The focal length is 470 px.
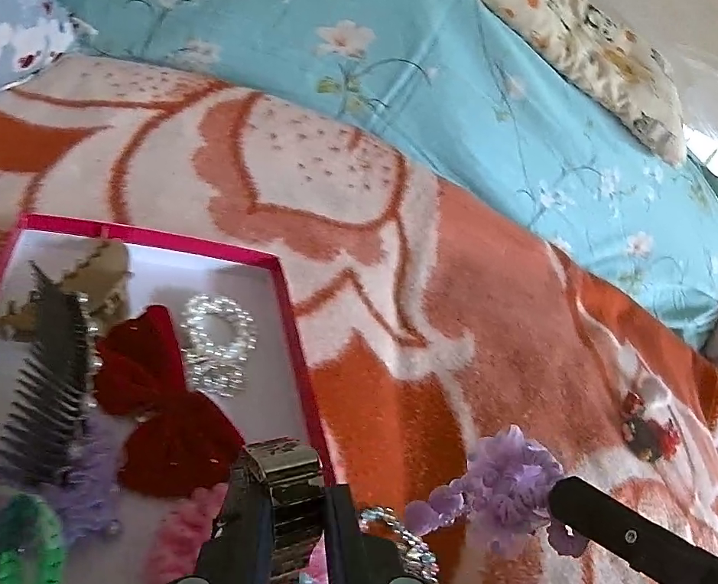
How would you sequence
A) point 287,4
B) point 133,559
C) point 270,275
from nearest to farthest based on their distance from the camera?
1. point 133,559
2. point 270,275
3. point 287,4

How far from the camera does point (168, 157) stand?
443 mm

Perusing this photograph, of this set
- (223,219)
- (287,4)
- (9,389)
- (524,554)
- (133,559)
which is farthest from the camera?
(287,4)

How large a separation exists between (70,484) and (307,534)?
128 mm

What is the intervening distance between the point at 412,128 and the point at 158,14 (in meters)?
0.35

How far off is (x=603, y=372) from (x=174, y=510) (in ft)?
1.78

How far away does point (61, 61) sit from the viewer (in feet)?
1.52

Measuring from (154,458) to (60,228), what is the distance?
0.638ft

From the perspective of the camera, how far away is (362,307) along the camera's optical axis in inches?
17.51

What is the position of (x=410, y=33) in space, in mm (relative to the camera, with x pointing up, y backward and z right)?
(321, -521, 72)

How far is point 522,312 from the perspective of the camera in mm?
559

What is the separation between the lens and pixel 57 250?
29.2 centimetres

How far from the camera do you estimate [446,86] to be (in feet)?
1.84

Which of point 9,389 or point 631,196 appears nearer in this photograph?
point 9,389

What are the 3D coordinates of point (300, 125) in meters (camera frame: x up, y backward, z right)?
(0.201, -0.538, -0.064)

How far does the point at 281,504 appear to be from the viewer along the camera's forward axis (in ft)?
0.36

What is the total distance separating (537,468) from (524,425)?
253 mm

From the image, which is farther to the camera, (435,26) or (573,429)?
(435,26)

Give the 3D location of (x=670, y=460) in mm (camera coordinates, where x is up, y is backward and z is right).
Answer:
(-196, -500, 425)

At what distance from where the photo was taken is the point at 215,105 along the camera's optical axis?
0.51 meters

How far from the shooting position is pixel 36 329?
0.20 meters

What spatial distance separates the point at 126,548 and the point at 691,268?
966 millimetres

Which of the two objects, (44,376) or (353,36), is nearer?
(44,376)
